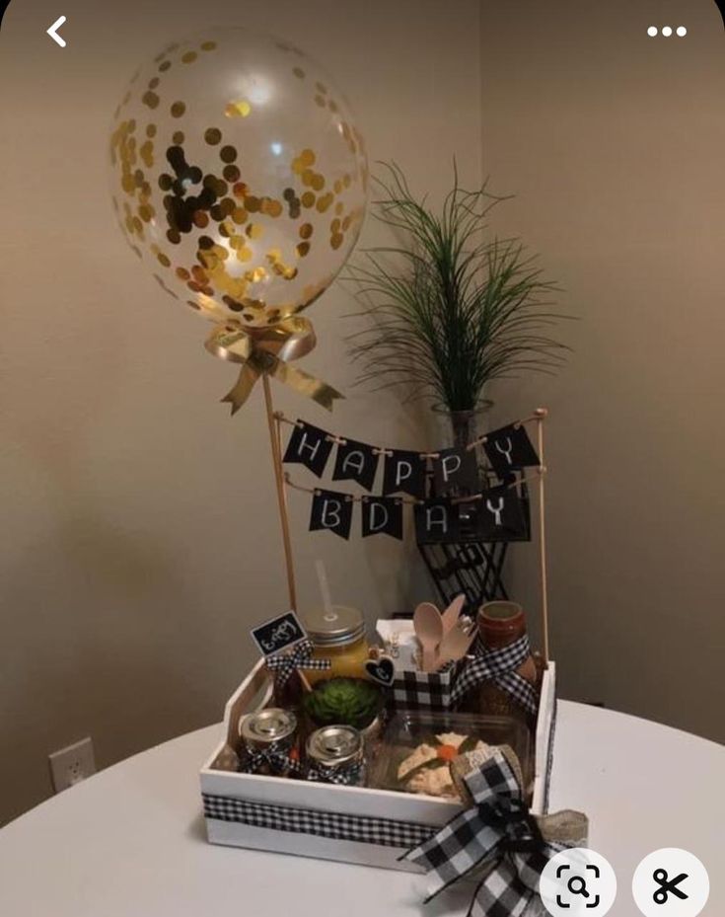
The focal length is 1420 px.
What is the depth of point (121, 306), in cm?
201.0
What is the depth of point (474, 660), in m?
1.596
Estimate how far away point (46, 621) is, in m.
2.046
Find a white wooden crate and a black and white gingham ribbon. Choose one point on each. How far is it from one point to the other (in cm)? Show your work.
White wooden crate: pixel (339, 796), depth ≈ 147.1 cm
Black and white gingham ribbon: pixel (317, 821), depth ≈ 148.5 cm
Gap in the image plane ≈ 3.9 cm
Depth gap = 148.5 − 147.1 = 1.4 cm
Straight-line distance = √(gap in the image plane² + depth gap²) = √(3.9² + 1.4²) = 4.1 cm
